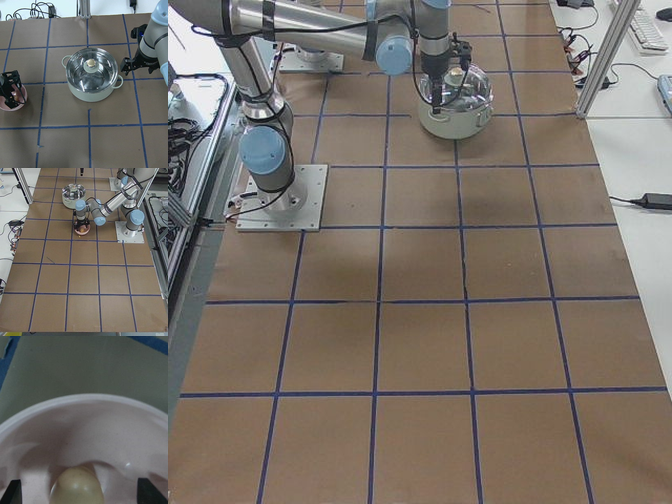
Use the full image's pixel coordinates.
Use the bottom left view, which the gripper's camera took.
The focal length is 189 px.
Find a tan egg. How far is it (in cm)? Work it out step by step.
Location: (76, 491)
Edges: (51, 489), (101, 489)
Apparent size = 101 − 51 = 50 px
Real size ≈ 3.9 cm
Distance = focal length × real size ÷ apparent size = 189 × 3.9 ÷ 50 = 14.7 cm
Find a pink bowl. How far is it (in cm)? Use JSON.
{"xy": [95, 419], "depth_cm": 15.9}
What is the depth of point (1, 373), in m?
0.157
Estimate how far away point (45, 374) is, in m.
0.159
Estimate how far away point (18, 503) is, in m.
0.136
